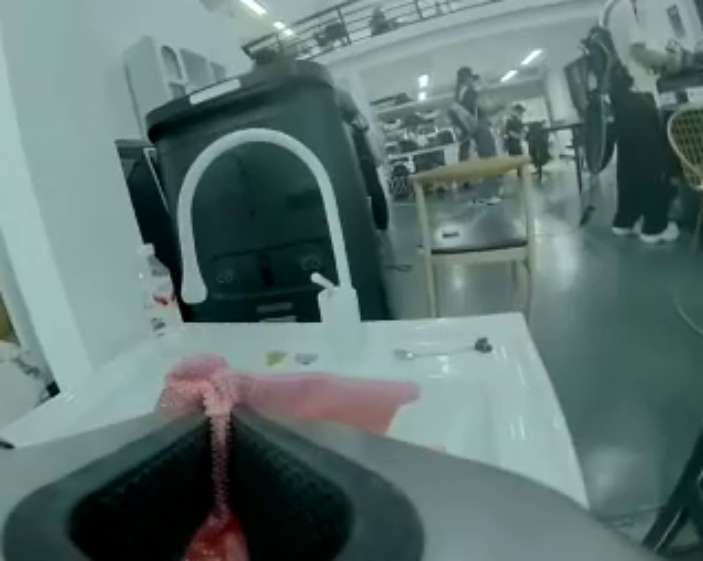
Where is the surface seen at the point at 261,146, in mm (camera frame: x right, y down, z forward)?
(-207, -332, 765)

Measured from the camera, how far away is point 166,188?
815 mm

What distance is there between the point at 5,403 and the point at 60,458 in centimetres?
92.5

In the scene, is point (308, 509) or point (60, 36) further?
point (60, 36)

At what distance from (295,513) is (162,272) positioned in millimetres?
587

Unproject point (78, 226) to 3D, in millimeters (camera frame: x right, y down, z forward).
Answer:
(-531, -101, 503)

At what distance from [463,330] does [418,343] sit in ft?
0.24

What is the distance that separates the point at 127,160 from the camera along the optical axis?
0.96 meters

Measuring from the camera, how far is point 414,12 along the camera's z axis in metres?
4.89

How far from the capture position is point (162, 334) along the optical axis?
0.56 metres

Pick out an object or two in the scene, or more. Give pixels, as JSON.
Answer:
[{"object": "pink scrubber", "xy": [275, 400]}]

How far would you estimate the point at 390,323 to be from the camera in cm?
58.6

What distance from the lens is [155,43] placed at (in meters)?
1.56

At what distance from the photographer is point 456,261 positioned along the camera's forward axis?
123.7cm

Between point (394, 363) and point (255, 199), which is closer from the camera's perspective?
point (394, 363)

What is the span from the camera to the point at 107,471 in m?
0.06

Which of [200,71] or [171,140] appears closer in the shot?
[171,140]

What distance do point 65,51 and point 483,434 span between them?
1004 mm
